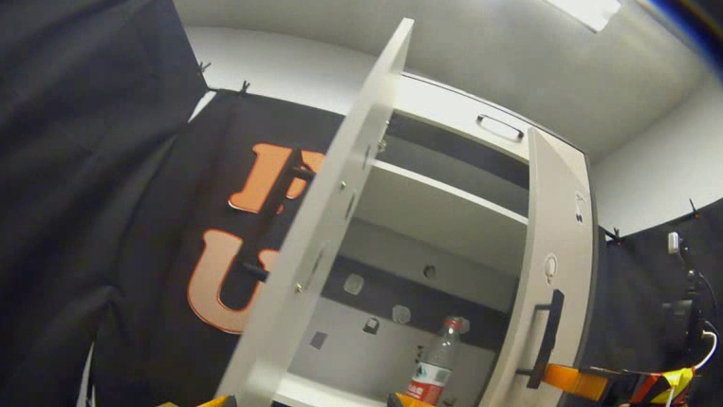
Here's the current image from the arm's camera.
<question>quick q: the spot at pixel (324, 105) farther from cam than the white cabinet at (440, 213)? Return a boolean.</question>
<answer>True</answer>
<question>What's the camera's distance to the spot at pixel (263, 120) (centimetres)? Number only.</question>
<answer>119.8</answer>
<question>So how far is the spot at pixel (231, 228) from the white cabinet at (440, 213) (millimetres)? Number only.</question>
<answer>653</answer>
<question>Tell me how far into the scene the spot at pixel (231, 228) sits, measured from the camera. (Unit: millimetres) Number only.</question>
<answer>908</answer>
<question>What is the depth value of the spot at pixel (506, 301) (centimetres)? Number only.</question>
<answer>72.4</answer>
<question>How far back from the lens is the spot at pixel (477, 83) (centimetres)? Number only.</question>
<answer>174.3</answer>
